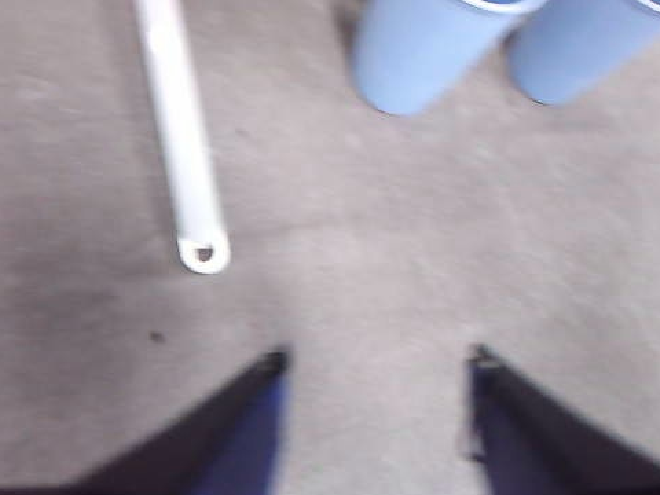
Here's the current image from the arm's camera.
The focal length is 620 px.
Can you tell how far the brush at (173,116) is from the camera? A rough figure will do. Approximately 32 cm.
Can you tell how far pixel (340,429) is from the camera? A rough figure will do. Approximately 29 cm.
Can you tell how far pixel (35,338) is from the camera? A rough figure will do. Approximately 27 cm.
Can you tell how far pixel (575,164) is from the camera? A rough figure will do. Approximately 41 cm.
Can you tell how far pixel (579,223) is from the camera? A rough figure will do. Approximately 39 cm.
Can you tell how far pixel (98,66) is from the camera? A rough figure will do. Approximately 33 cm.
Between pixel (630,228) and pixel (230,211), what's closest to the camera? Pixel (230,211).
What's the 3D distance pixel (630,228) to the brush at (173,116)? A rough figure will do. Approximately 29 cm.
